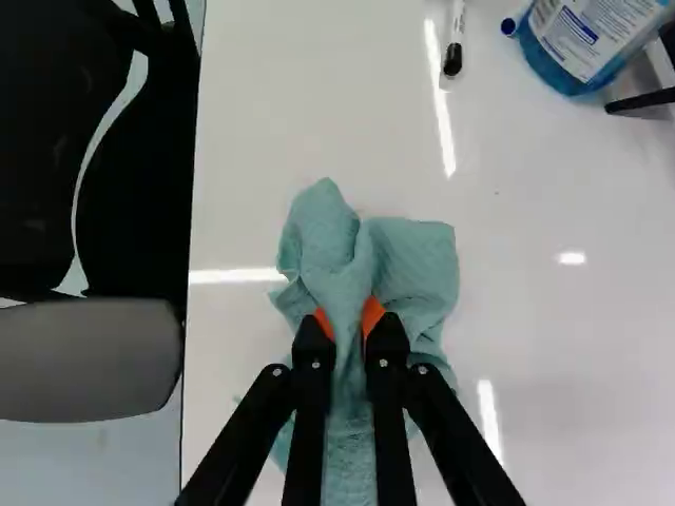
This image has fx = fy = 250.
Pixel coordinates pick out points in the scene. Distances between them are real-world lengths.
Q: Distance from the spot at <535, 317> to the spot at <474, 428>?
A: 16.2 cm
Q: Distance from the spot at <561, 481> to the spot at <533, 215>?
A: 21.8 cm
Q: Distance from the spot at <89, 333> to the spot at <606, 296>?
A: 43.2 cm
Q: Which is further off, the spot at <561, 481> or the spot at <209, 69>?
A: the spot at <209, 69>
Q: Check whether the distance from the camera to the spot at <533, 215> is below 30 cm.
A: yes
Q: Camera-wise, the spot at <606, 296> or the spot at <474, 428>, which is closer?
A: the spot at <474, 428>
